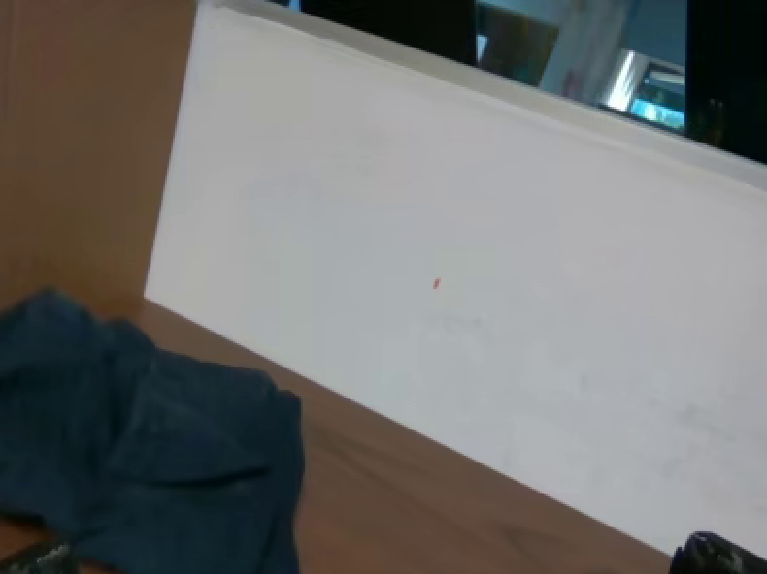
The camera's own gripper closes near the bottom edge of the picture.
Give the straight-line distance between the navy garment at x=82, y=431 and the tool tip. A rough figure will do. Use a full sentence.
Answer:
Measured at the fingertips, my distance to the navy garment at x=82, y=431 is 432 mm.
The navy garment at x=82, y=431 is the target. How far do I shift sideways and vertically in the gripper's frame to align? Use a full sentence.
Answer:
The alignment correction needed for the navy garment at x=82, y=431 in the gripper's own frame is 220 mm left and 189 mm down.
